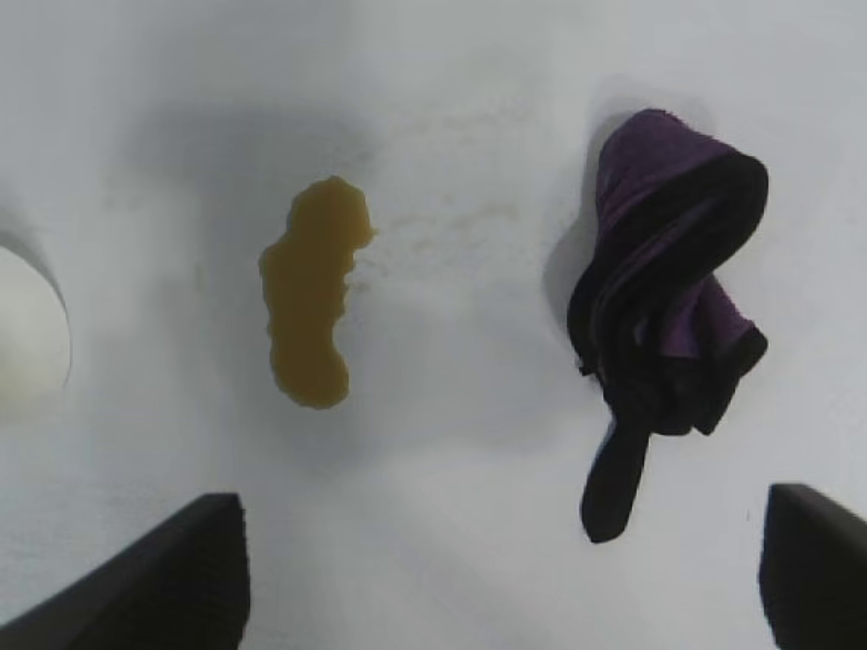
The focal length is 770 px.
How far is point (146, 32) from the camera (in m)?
0.313
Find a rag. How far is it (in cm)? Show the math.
Pixel: (660, 325)
Edge pixels: (567, 326), (755, 326)
Span in the image = 755 - 567 = 188 px
True span ~ 5.7 cm
Depth = focal length * true span / span in the image = 770 * 5.7 / 188 = 23.3 cm
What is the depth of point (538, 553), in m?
0.280
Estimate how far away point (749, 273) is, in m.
0.260
